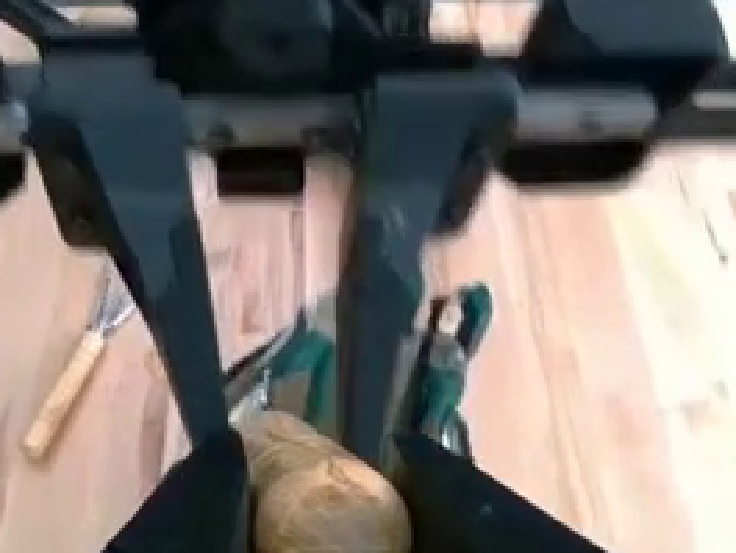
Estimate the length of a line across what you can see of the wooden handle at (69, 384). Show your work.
Real size ≈ 9.6 cm
Edges: (29, 458), (98, 334)
Apparent size = √((98 - 29)² + (458 - 334)²) = 142 px
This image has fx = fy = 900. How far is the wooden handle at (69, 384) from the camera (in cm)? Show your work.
Distance from the camera = focal length · real size / apparent size = 900 · 9.6 / 142 = 60.8 cm
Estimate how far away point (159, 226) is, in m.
0.169
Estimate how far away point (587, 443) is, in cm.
55.0
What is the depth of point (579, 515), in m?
0.523
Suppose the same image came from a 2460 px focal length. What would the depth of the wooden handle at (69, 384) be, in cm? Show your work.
Distance from the camera = focal length · real size / apparent size = 2460 · 9.6 / 142 = 166.3 cm
